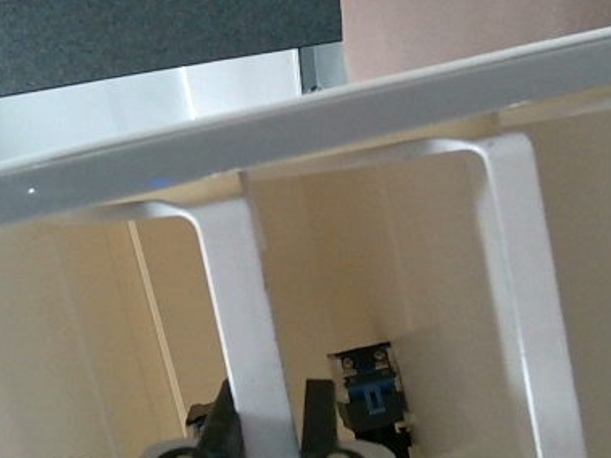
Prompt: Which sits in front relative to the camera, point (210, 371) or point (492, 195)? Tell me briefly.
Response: Point (492, 195), I think.

